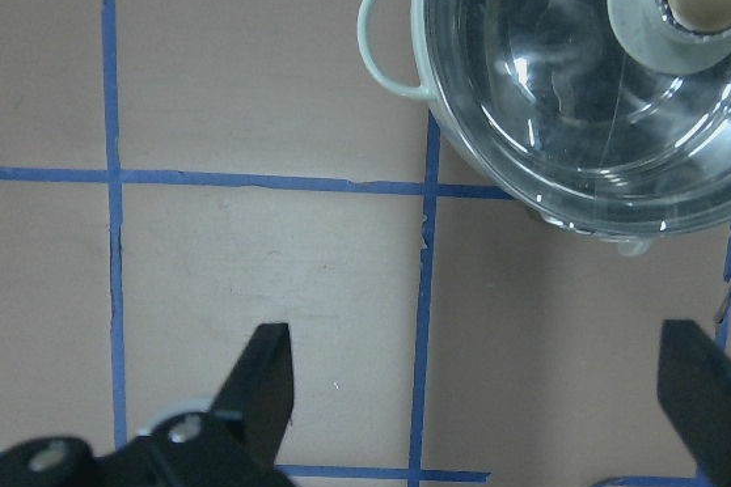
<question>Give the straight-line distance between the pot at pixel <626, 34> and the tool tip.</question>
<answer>18.5 centimetres</answer>
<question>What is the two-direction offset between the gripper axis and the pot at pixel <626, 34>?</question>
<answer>right by 7.7 centimetres, up by 8.2 centimetres</answer>
